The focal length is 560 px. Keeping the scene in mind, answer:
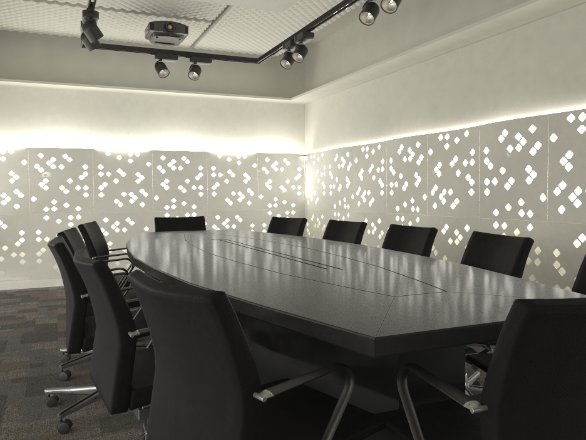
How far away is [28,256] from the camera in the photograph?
5.50 m

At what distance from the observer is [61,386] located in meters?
2.75

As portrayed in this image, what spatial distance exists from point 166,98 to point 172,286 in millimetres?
5274

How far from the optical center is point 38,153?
549cm

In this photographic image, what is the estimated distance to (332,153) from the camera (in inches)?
233

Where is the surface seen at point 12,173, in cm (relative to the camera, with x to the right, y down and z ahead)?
(-279, -46, 554)

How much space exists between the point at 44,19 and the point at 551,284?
4608mm

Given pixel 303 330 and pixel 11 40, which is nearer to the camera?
pixel 303 330

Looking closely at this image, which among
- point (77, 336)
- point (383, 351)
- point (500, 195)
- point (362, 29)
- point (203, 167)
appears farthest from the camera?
point (203, 167)

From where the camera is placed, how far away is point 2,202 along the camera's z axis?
5518 millimetres

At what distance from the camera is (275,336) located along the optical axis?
1.93 meters

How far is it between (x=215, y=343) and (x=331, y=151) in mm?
4979

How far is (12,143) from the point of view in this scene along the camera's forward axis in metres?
5.53

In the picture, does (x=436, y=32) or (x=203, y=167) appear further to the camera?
(x=203, y=167)

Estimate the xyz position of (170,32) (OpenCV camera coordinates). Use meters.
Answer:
(-1.02, -1.57, 4.63)

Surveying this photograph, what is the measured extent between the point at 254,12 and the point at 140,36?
4.44ft

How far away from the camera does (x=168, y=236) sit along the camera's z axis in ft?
12.3

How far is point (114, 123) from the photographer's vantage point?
232 inches

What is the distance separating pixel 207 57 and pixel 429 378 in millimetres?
3934

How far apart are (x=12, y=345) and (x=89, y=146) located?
2.80 m

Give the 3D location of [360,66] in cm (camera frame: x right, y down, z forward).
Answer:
(68, -152, 550)

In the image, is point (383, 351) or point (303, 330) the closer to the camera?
point (383, 351)

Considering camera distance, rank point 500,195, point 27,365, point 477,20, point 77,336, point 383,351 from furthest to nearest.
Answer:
point 477,20 > point 500,195 > point 27,365 > point 77,336 > point 383,351
